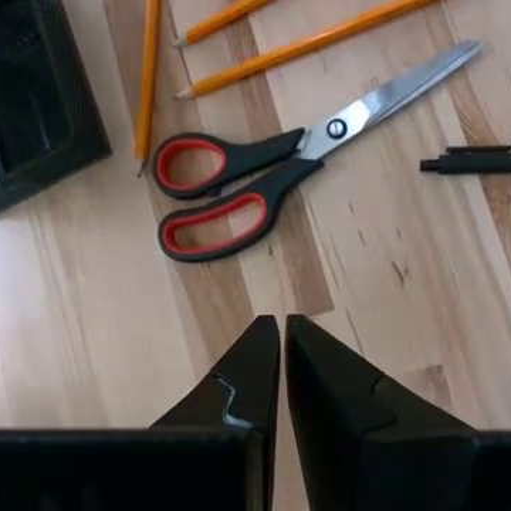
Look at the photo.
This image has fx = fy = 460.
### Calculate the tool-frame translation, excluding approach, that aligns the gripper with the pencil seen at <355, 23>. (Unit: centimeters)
4.6 centimeters to the right / 9.0 centimeters up

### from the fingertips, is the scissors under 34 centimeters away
yes

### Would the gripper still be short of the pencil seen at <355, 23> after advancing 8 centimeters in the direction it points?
yes

